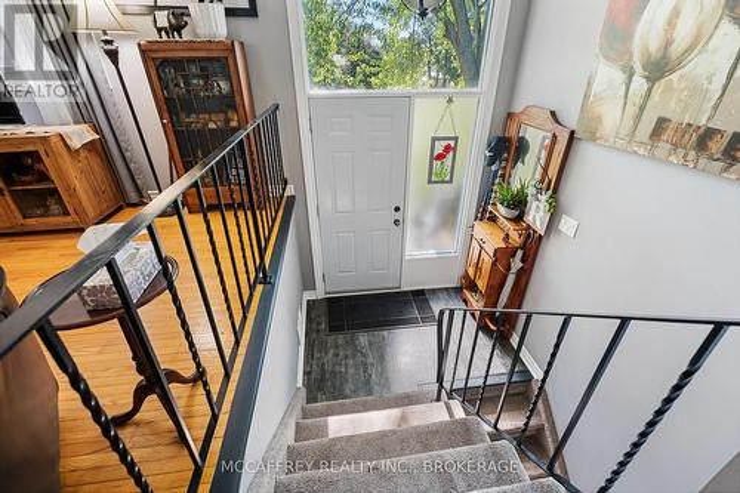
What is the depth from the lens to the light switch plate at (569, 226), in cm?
224.6
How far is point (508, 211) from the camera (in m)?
2.70
